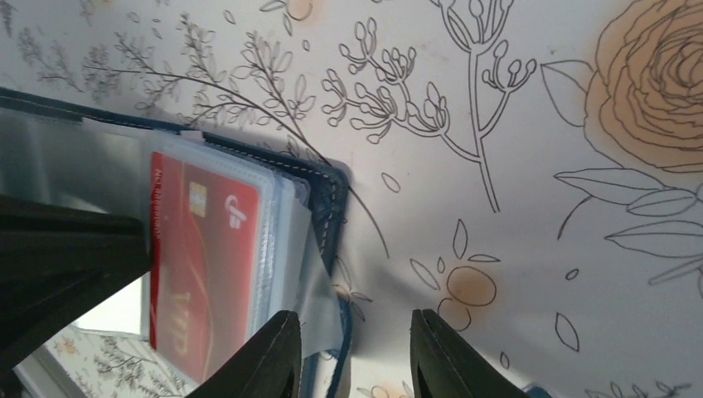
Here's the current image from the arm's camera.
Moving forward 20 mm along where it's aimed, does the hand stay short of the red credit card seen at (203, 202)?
yes
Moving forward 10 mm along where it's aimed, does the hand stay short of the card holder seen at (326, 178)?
yes
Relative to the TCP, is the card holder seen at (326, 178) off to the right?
no
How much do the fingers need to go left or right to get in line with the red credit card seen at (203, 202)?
5.2 cm left
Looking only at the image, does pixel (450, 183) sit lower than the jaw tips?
no
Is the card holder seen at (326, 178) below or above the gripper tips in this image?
above
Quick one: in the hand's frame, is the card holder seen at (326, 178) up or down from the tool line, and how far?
3.2 cm up
